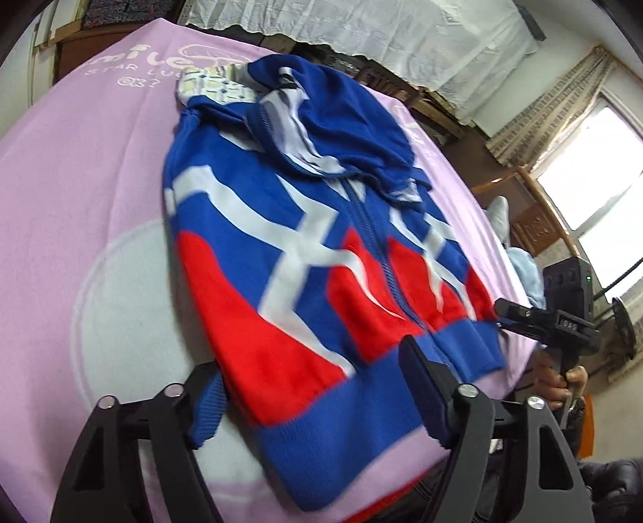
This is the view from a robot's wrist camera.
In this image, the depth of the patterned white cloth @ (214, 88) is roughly 231 mm.
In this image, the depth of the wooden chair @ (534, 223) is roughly 773 mm.
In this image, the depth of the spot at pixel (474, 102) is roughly 1253 mm.
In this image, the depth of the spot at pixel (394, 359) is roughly 133 mm.
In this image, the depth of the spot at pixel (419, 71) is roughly 1082 mm.
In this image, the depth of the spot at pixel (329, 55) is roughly 990 mm.
